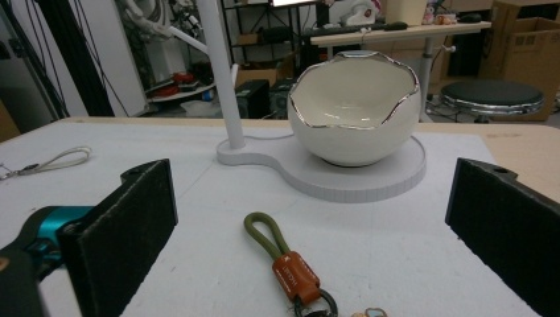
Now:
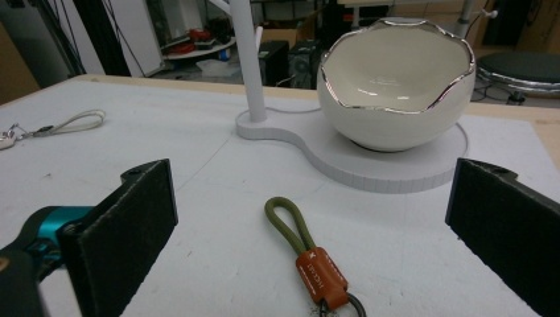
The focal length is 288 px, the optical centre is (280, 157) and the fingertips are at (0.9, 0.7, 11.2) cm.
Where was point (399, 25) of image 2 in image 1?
[355, 57]
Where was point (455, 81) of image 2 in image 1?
[402, 99]
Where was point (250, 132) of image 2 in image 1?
[230, 158]
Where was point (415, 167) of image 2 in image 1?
[379, 177]
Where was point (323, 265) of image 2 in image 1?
[296, 267]
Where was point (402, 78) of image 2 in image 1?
[362, 102]
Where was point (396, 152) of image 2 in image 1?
[362, 166]
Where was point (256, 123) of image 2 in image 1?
[236, 150]
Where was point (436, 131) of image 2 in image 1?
[393, 144]
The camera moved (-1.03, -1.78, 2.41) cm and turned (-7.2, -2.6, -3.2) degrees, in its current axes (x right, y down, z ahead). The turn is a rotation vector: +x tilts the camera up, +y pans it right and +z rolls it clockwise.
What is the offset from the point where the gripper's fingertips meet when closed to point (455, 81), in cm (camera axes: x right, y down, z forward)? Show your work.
Match in image 1: (402, 99)
Lens distortion: small
With the camera's turn undone = (402, 99) rotated by (7.2, 2.6, 3.2) degrees = (426, 66)
Disparity in x = 426 - 455 = -29 px
Pixels from centre = 426 - 280 = 146 px
Depth = (focal length * move right - pixels from centre * move ahead) / disparity = (288 * (-1.03) - 146 * 2.41) / (-29) = (-296.64 - 351.86) / (-29) = -648.5 / (-29) = 22.4 cm
Right of the camera = (x - centre x) * depth / focal length = (455 - 280) * 22.4 / 288 = 13.6 cm
Down from the camera = (y - centre y) * depth / focal length = (81 - 157) * 22.4 / 288 = -5.9 cm
Offset = (right, down, depth) - fingertips = (13.6, -5.9, 22.4) - (0.9, 0.7, 11.2) = (12.7, -6.6, 11.2) cm
Is that point where the fingertips would close? no
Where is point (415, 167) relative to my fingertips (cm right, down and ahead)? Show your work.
Match in image 1: (379, 177)
Lens distortion: small
With the camera's turn undone = (379, 177) rotated by (7.2, 2.6, 3.2) degrees = (393, 147)
Disparity in x = 393 - 415 = -22 px
Pixels from centre = 393 - 280 = 113 px
Depth = (focal length * move right - pixels from centre * move ahead) / disparity = (288 * (-1.03) - 113 * 2.41) / (-22) = (-296.64 - 272.33) / (-22) = -568.97 / (-22) = 25.9 cm
Right of the camera = (x - centre x) * depth / focal length = (415 - 280) * 25.9 / 288 = 12.1 cm
Down from the camera = (y - centre y) * depth / focal length = (167 - 157) * 25.9 / 288 = 0.9 cm
Offset = (right, down, depth) - fingertips = (12.1, 0.9, 25.9) - (0.9, 0.7, 11.2) = (11.2, 0.2, 14.7) cm
Is that point where the fingertips would close? no
